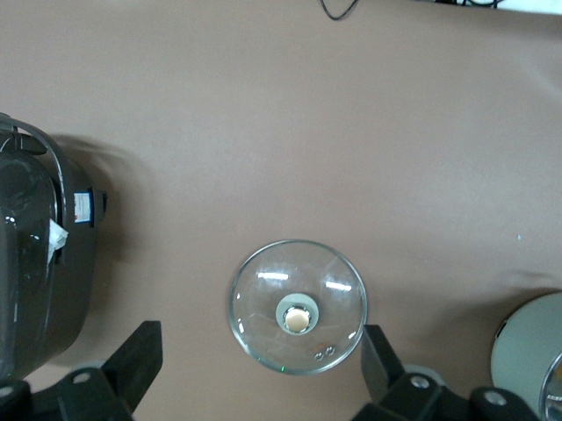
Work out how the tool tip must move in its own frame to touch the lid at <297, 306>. You'd move 31 mm right, 118 mm down and 370 mm forward.
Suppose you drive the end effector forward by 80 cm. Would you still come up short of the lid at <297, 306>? No.
